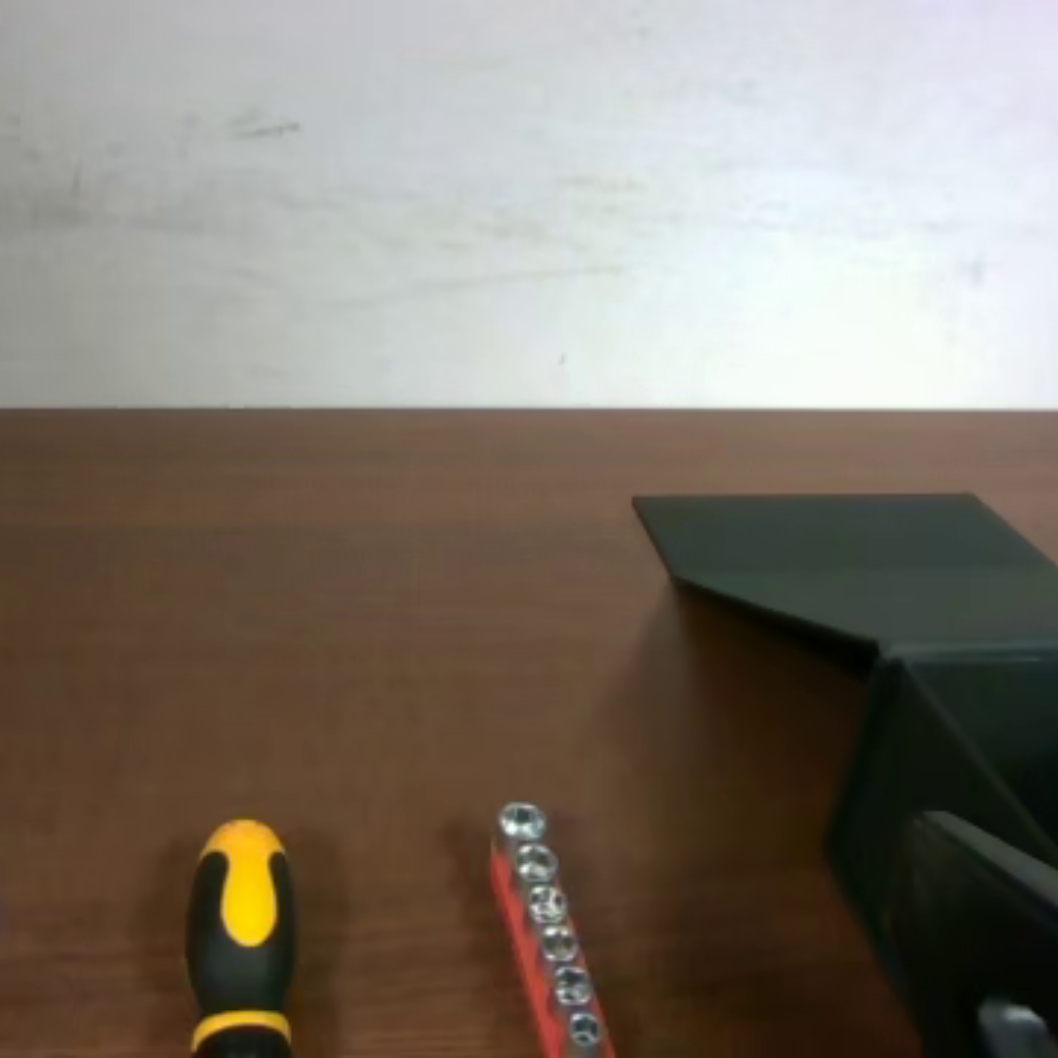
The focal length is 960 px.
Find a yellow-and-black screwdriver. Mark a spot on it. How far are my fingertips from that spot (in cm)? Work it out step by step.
Where the fingertips would meet: pixel (440, 869), depth ≈ 9.5 cm
Yellow-and-black screwdriver: pixel (239, 950), depth ≈ 25.2 cm
Ahead = object depth − fingertip depth = 25.2 − 9.5 = 15.7 cm
Right of the fingertips ≈ -5.5 cm
Down from the fingertips ≈ 7.7 cm
Straight-line distance = √(ahead² + right² + down²) = √(15.7² + (-5.5)² + 7.7²) = 18.3 cm
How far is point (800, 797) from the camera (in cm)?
34.9
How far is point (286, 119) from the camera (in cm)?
54.3
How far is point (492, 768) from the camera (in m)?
0.356
